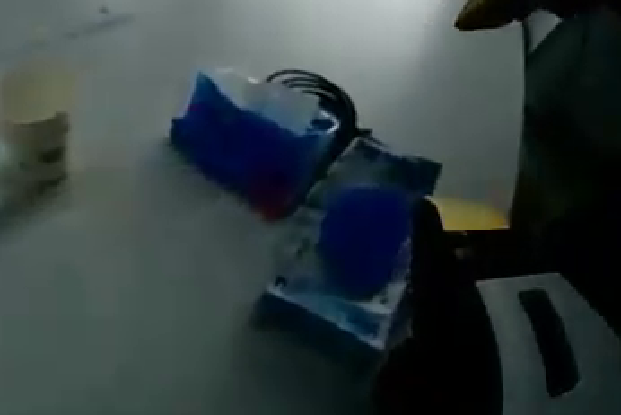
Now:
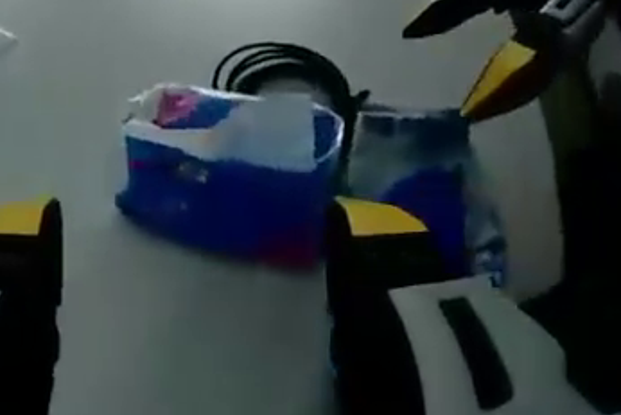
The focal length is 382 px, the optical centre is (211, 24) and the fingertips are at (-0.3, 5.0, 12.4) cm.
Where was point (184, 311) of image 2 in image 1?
[182, 209]
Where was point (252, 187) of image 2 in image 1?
[261, 136]
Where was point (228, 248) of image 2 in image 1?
[232, 180]
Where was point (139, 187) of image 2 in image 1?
[190, 117]
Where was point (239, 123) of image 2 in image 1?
[269, 93]
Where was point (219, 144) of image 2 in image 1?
[252, 99]
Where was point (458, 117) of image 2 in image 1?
[428, 165]
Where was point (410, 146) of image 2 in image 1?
[383, 172]
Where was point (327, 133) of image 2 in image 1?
[324, 125]
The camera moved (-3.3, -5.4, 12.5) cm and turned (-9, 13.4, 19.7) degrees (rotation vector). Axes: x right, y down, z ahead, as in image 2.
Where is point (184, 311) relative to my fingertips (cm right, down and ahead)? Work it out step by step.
Same point in image 1: (182, 209)
Lens distortion: too large to triangulate
Depth by eye ≈ 18.3 cm
Right of the camera ≈ -1.6 cm
Down from the camera ≈ 17.4 cm
From the fingertips = (right, down, depth) - fingertips = (-1.6, 17.4, 18.3) - (-0.3, 5.0, 12.4) = (-1.3, 12.4, 5.9) cm
Between the fingers? no
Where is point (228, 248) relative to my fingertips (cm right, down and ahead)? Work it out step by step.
Same point in image 1: (232, 180)
Lens distortion: too large to triangulate
Depth by eye ≈ 20.7 cm
Right of the camera ≈ 1.1 cm
Down from the camera ≈ 13.9 cm
From the fingertips = (right, down, depth) - fingertips = (1.1, 13.9, 20.7) - (-0.3, 5.0, 12.4) = (1.4, 8.9, 8.3) cm
Between the fingers? no
